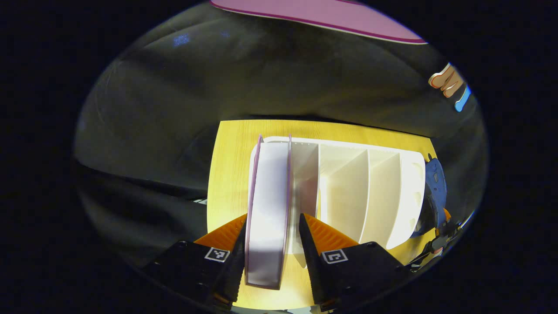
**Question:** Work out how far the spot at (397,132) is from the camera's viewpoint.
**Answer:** The camera is 43.3 centimeters from the spot at (397,132).

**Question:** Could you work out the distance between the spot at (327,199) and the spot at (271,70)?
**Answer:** Roughly 33.6 centimeters.

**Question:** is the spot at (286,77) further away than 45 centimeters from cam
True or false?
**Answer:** False.

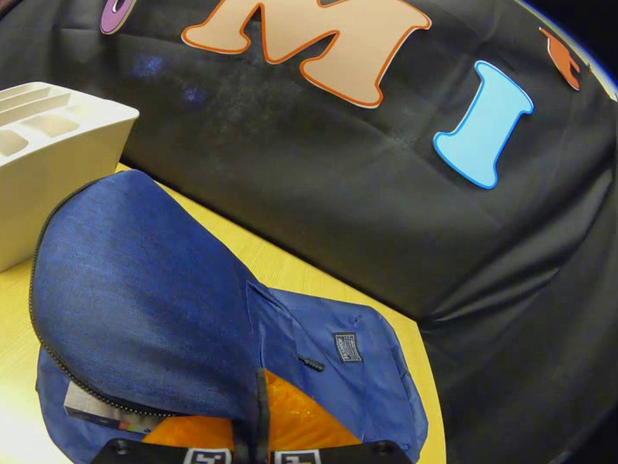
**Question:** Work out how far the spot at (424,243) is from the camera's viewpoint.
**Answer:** The camera is 50.9 centimeters from the spot at (424,243).

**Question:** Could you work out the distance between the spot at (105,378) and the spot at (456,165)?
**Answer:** Roughly 54.9 centimeters.

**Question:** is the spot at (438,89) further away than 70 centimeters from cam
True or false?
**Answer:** False.

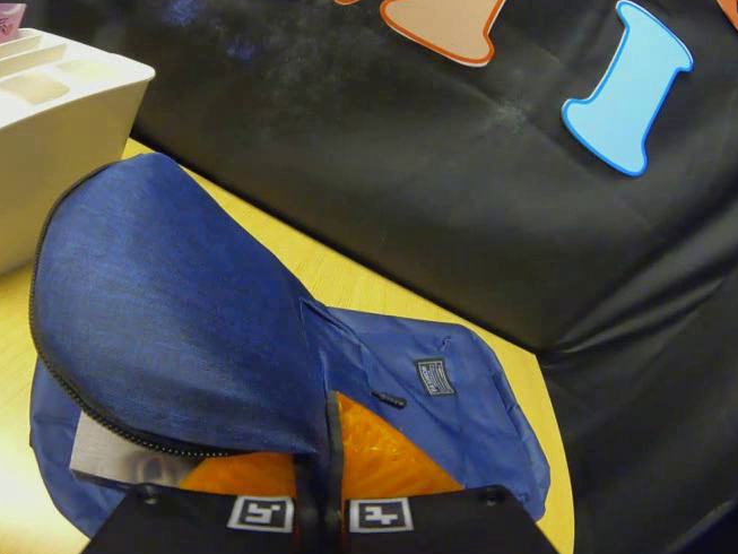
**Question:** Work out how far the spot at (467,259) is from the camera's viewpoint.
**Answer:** The camera is 48.5 centimeters from the spot at (467,259).

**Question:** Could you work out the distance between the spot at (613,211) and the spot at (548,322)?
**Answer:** Roughly 22.2 centimeters.

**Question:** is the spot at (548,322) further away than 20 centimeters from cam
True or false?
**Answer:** True.

